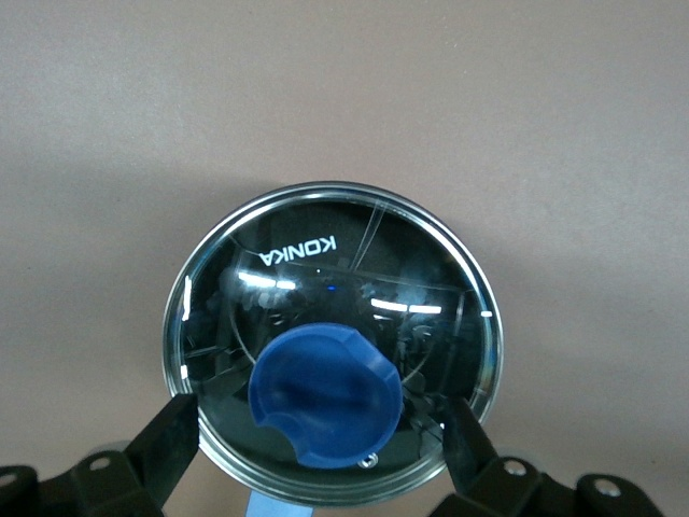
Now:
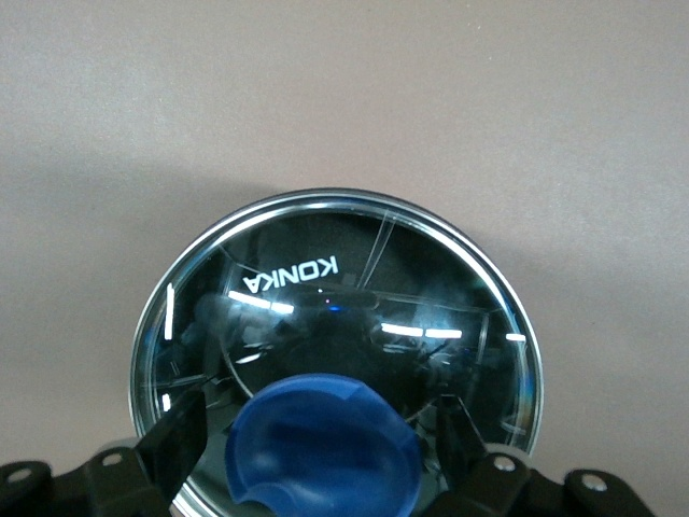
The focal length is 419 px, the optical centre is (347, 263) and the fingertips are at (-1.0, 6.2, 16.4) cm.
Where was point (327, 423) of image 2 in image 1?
[328, 363]
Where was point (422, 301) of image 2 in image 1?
[406, 281]
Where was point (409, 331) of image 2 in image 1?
[395, 306]
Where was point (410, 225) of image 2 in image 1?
[396, 212]
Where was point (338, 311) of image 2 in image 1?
[335, 289]
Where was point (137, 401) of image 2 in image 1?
[170, 366]
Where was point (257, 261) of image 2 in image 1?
[270, 240]
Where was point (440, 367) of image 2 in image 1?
[422, 338]
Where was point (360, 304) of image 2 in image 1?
[353, 283]
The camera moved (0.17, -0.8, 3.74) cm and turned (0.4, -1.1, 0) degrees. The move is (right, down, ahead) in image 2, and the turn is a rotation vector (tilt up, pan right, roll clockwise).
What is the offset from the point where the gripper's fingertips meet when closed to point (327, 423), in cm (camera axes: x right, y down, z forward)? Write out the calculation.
Same point in image 1: (328, 363)
Lens distortion: small
Without the rotation = (328, 363) rotated by (-0.4, 1.1, 0) degrees = (336, 366)
Shift in y = 366 - 423 = -57 px
Pixels from centre = 366 - 263 = 103 px
Depth = (focal length * move down - pixels from centre * move ahead) / shift = (419 * (-0.8) - 103 * 3.74) / (-57) = (-335.2 - 385.22) / (-57) = -720.42 / (-57) = 12.6 cm
Right of the camera = (x - centre x) * depth / focal length = (327 - 347) * 12.6 / 419 = -0.6 cm
Down from the camera = (y - centre y) * depth / focal length = (423 - 263) * 12.6 / 419 = 4.8 cm
From the fingertips = (right, down, depth) - fingertips = (-0.6, 4.8, 12.6) - (-1.0, 6.2, 16.4) = (0.4, -1.4, -3.8) cm
If I closed now, would that point be between the fingertips? maybe
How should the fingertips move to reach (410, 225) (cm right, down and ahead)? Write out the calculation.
Same point in image 1: (396, 212)
Lens distortion: small
Without the rotation = (396, 212) rotated by (-0.4, 1.1, 0) degrees = (404, 215)
Shift in y = 215 - 225 = -10 px
Pixels from centre = 215 - 263 = -48 px
Depth = (focal length * move down - pixels from centre * move ahead) / shift = (419 * (-0.8) - (-48) * 3.74) / (-10) = (-335.2 - (-179.52)) / (-10) = -155.68 / (-10) = 15.6 cm
Right of the camera = (x - centre x) * depth / focal length = (410 - 347) * 15.6 / 419 = 2.3 cm
Down from the camera = (y - centre y) * depth / focal length = (225 - 263) * 15.6 / 419 = -1.4 cm
From the fingertips = (right, down, depth) - fingertips = (2.3, -1.4, 15.6) - (-1.0, 6.2, 16.4) = (3.3, -7.6, -0.8) cm
If I closed now, would that point be between the fingertips? no
